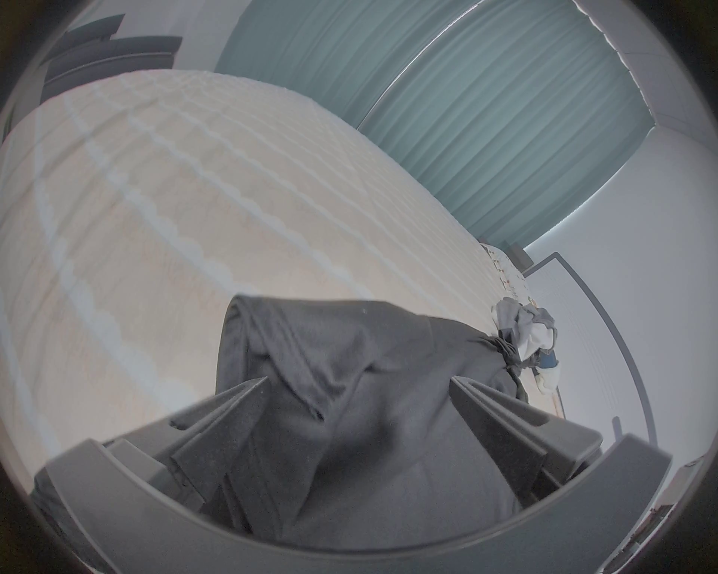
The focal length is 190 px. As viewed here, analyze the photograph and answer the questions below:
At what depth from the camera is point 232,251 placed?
130 mm

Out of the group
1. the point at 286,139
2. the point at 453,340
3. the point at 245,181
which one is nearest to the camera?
the point at 245,181

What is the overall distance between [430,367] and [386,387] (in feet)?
0.227

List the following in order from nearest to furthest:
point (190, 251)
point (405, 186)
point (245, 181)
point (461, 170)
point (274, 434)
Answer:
point (274, 434) < point (190, 251) < point (245, 181) < point (405, 186) < point (461, 170)

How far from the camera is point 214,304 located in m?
0.105

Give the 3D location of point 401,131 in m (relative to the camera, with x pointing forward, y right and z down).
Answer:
(1.154, 0.315, -1.122)

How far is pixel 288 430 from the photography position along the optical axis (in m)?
0.087

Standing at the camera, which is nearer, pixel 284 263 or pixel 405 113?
pixel 284 263

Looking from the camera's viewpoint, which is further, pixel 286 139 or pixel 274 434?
pixel 286 139

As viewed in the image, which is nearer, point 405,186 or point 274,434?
point 274,434

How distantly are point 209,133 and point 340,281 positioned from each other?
275 mm

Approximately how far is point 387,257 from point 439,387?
0.567 ft

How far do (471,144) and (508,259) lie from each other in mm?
859

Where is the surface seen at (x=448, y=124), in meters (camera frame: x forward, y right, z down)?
(1.032, 0.628, -1.134)

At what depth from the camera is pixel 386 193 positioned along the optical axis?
1.450 feet

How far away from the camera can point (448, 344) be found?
229 mm

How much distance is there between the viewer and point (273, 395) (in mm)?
93

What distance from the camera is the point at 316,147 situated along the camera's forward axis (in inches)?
14.00

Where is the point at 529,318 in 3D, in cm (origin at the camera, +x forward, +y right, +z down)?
(41.9, 46.8, 8.6)

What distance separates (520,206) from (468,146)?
0.653 meters

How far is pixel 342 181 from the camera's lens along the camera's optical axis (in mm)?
324

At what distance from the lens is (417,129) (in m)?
1.115

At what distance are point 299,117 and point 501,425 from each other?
0.713 meters
